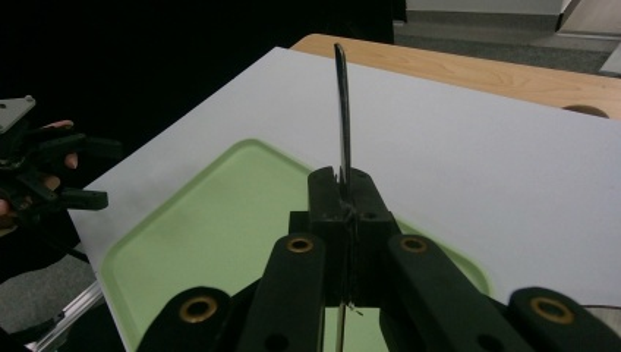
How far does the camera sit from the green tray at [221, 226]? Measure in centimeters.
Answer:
39.4 cm
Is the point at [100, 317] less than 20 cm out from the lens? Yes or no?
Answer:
no
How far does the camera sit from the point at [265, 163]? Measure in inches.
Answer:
17.4 in
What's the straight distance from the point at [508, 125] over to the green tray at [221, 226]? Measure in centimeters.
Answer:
36.0 cm
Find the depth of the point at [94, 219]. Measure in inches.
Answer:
18.9 in
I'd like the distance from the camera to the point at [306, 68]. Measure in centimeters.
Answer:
58.3 cm
